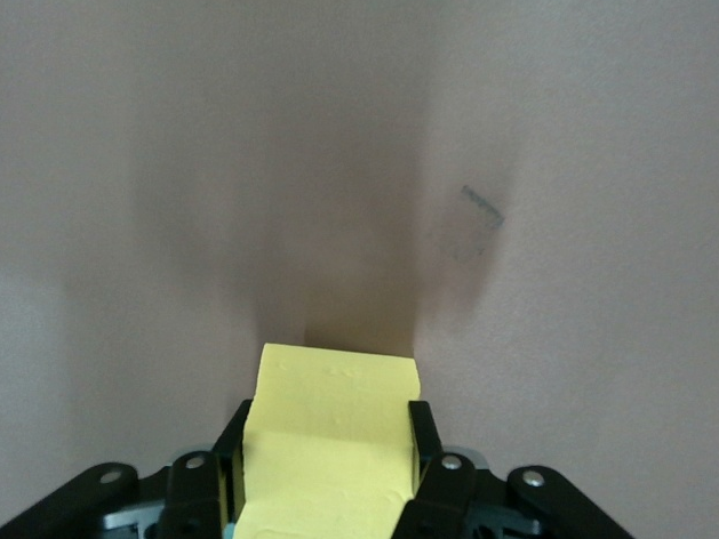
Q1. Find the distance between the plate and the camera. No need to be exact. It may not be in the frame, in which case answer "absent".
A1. absent

Q2. Find the depth of pixel (341, 103). No need to be exact.
A2. 6 inches

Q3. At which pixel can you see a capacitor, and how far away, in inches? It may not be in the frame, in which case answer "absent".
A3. absent

Q4. Find the distance between the yellow block and the camera. No need to be exact. It may not be in the frame, in which case answer "absent".
A4. 5 inches

